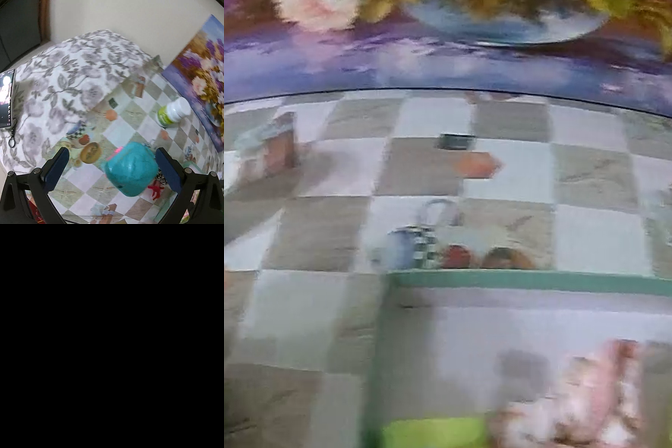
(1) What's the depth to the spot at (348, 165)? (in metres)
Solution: 0.351
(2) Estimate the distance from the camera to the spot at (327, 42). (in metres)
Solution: 0.409
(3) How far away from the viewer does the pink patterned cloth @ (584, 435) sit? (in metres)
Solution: 0.167
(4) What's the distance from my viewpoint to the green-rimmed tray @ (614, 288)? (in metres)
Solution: 0.238
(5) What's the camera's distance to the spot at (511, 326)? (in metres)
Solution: 0.245
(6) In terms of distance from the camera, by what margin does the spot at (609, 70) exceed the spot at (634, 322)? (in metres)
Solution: 0.146
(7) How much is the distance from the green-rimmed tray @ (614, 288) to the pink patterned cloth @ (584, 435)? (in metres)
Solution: 0.093
